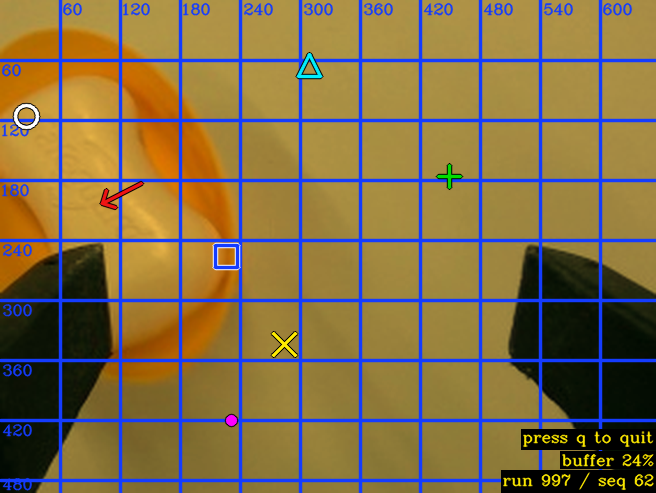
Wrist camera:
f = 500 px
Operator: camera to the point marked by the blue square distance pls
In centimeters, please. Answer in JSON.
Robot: {"result_cm": 14.6}
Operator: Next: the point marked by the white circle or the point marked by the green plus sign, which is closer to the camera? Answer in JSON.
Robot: {"result": "point marked by the white circle"}
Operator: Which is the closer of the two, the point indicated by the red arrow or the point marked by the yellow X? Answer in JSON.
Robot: {"result": "point indicated by the red arrow"}
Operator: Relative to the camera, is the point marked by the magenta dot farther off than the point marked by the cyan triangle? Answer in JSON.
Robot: {"result": false}
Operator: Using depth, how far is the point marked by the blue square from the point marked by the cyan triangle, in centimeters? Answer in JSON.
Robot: {"result_cm": 12.8}
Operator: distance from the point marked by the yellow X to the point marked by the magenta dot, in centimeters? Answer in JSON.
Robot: {"result_cm": 3.2}
